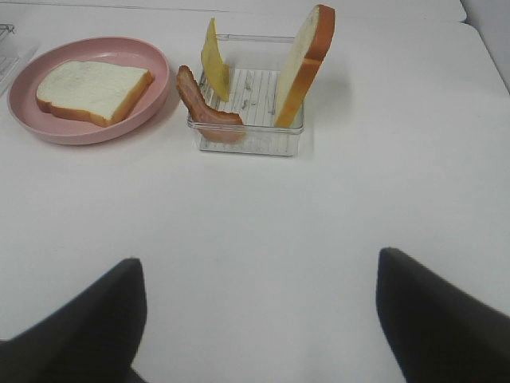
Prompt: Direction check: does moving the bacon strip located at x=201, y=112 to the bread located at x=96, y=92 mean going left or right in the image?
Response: left

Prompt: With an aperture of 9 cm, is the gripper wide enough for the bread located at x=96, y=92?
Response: nope

